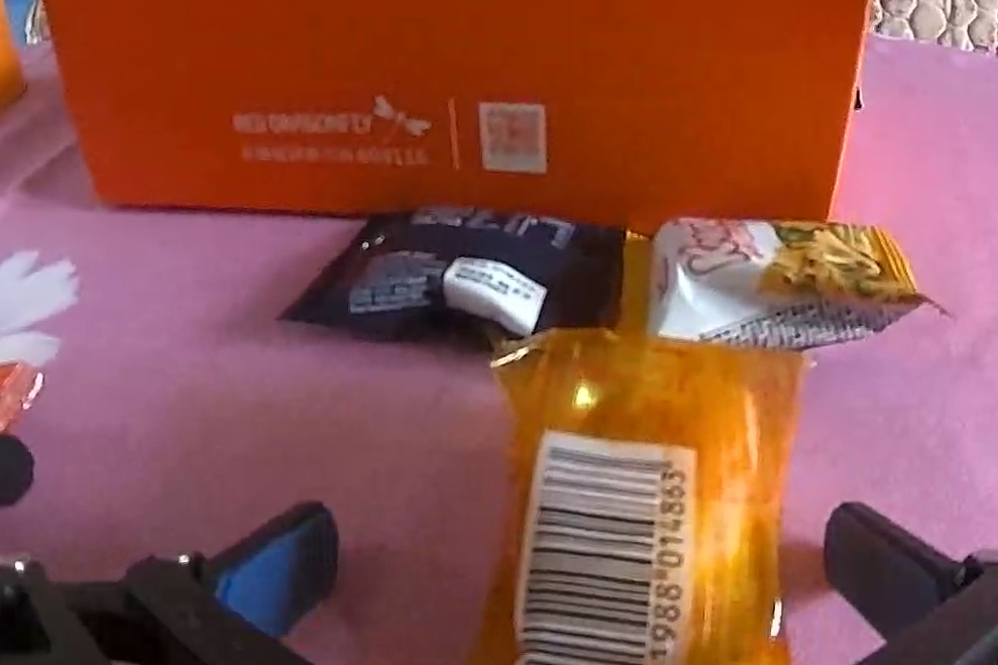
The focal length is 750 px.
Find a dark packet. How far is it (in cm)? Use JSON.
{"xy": [438, 271], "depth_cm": 19.0}
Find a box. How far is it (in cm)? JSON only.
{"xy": [393, 38], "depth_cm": 20.2}
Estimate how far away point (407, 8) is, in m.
0.195
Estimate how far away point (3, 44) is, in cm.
37.6
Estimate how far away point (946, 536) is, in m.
0.153
